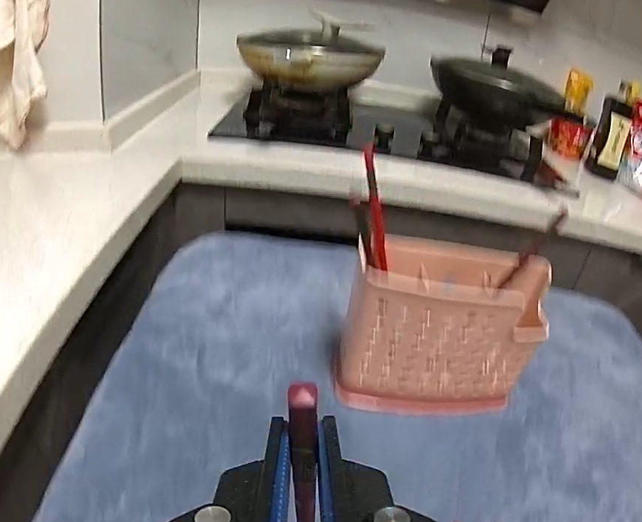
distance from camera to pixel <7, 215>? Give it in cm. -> Roughly 53.3 cm from the viewpoint.
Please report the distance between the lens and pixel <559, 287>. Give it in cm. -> About 86.3 cm.
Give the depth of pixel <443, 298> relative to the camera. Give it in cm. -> The camera is 34.3 cm from pixel <443, 298>.
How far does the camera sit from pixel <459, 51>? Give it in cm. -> 115.9 cm.
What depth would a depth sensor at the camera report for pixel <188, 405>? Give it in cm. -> It's roughly 39.0 cm from the lens.
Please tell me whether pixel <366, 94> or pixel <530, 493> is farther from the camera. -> Looks like pixel <366, 94>.
